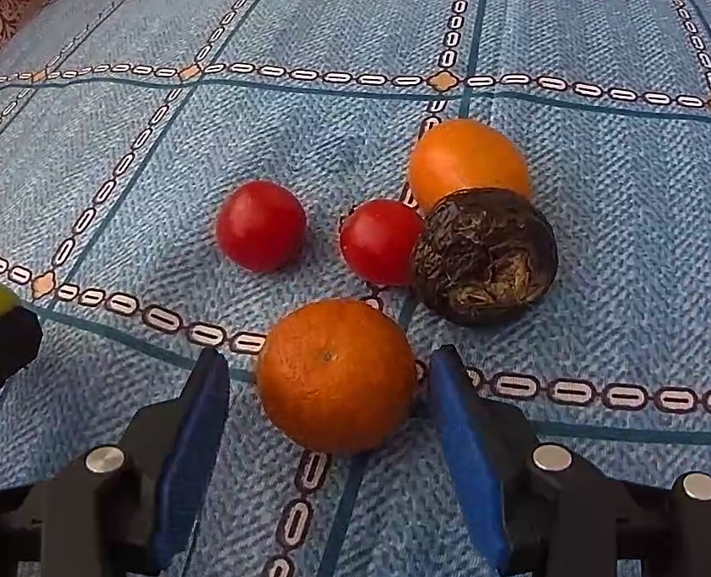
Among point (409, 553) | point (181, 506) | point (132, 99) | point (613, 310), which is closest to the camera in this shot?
point (181, 506)

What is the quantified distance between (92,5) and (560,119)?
35.4cm

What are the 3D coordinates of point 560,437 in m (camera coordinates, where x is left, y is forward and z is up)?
(-0.054, 0.126, -0.041)

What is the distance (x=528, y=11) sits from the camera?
0.23 meters

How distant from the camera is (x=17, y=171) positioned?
0.22m

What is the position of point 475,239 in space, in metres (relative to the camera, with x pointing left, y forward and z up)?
(-0.029, 0.124, 0.012)

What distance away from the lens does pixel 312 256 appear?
17.1 cm

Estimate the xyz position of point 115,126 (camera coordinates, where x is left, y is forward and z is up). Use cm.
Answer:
(11.8, 22.6, 7.7)

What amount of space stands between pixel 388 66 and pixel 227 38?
0.312 feet

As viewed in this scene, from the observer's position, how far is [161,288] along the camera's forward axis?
0.17 metres

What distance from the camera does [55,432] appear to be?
14.4cm

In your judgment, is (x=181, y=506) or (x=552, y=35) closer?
(x=181, y=506)

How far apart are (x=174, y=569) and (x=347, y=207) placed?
13.1 cm

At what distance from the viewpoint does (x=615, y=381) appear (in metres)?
0.13

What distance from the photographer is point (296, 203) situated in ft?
0.53

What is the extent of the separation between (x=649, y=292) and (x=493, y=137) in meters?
0.07

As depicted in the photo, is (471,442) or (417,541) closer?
(471,442)

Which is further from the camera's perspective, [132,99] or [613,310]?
[132,99]

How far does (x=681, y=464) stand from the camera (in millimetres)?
114

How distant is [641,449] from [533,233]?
2.61 inches

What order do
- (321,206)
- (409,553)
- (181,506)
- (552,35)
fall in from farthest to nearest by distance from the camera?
(552,35), (321,206), (409,553), (181,506)

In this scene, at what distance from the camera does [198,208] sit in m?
0.18

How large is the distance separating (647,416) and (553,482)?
2.69 inches
